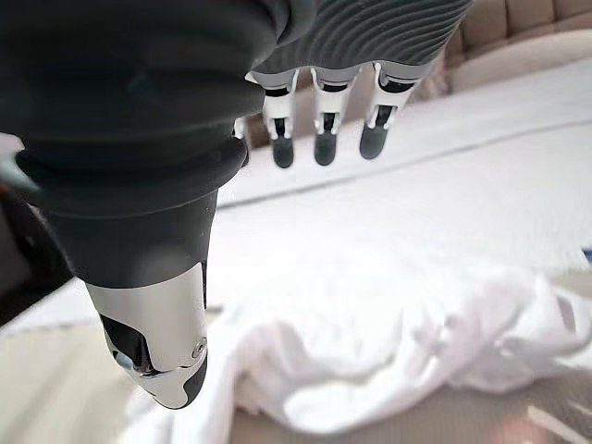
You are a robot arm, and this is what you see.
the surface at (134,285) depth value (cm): 6.3
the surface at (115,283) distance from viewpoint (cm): 6.2
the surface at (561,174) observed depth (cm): 39.2
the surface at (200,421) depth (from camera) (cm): 19.4
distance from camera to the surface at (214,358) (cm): 21.8
